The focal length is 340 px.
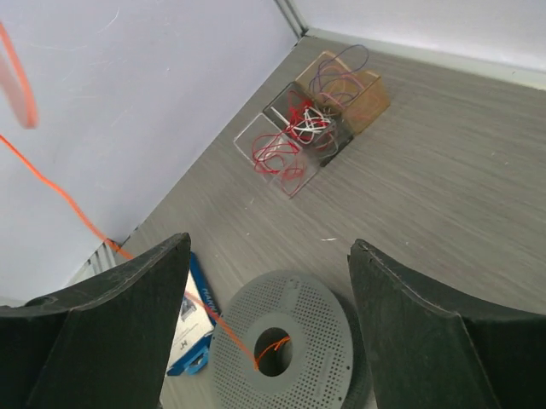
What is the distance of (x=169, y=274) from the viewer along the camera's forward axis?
121mm

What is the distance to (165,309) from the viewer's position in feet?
0.39

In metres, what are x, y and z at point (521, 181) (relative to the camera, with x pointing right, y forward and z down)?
(0.293, 0.392, -0.027)

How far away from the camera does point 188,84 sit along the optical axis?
0.77 m

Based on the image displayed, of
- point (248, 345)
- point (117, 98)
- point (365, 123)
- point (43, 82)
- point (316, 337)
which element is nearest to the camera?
point (316, 337)

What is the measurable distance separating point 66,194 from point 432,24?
0.80 metres

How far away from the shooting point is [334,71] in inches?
23.94

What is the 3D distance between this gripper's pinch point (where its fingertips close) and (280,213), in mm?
426

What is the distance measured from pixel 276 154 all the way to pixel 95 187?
0.45 meters

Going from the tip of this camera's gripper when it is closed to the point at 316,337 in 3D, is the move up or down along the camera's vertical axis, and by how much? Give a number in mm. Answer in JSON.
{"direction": "down", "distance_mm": 132}

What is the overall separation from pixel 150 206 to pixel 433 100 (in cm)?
70.0

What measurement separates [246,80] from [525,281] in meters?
0.72

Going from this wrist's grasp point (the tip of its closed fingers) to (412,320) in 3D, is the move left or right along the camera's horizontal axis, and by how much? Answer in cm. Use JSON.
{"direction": "right", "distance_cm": 3.7}

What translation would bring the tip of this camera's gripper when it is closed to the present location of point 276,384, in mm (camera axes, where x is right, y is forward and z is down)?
(6, 222, 184)

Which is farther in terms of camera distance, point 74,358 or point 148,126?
point 148,126

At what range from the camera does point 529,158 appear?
398 millimetres

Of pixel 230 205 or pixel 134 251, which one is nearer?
pixel 230 205

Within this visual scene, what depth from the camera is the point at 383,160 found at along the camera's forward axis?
1.675 ft

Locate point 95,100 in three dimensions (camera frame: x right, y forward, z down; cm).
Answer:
(-37.0, 68.8, -21.6)

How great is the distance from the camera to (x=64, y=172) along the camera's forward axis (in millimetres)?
725

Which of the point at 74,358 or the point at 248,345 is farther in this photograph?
the point at 248,345

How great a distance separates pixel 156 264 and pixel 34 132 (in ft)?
2.37

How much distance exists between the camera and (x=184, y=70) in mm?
751

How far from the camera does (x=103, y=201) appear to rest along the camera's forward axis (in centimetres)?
80.6

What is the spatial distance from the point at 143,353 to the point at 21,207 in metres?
0.80

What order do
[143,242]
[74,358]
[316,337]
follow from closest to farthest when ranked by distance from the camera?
1. [74,358]
2. [316,337]
3. [143,242]

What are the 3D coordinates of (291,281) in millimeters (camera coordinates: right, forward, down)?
(22, 422, 98)
